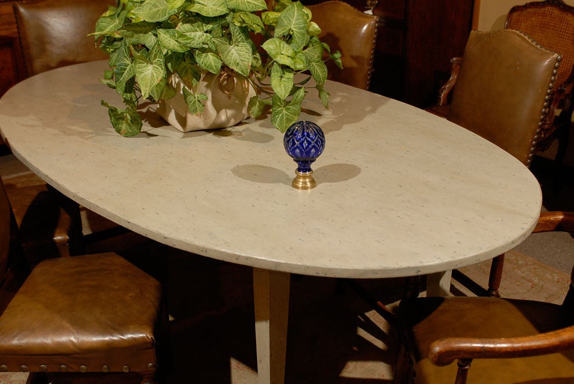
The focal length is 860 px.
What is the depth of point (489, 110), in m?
2.379
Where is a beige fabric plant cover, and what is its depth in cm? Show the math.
Location: (213, 104)
Edge pixels: (157, 112), (255, 94)
Apparent size = √((255 − 157)² + (112 − 94)²) = 100 px
True size ≈ 24.5 cm
Depth = focal length × true size / apparent size = 860 × 24.5 / 100 = 210.7 cm
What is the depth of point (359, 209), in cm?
182.1
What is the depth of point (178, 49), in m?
1.956
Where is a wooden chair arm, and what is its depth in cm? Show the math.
Location: (450, 81)
Edge pixels: (440, 105), (459, 57)
Apparent size = √((459 − 440)² + (105 − 57)²) = 52 px
True size ≈ 19.6 cm
Depth = focal length × true size / apparent size = 860 × 19.6 / 52 = 324.2 cm
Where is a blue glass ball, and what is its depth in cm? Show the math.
Location: (304, 143)
Edge pixels: (304, 121), (304, 171)
Apparent size = 171 − 121 = 50 px
True size ≈ 10.7 cm
Depth = focal length × true size / apparent size = 860 × 10.7 / 50 = 184.0 cm
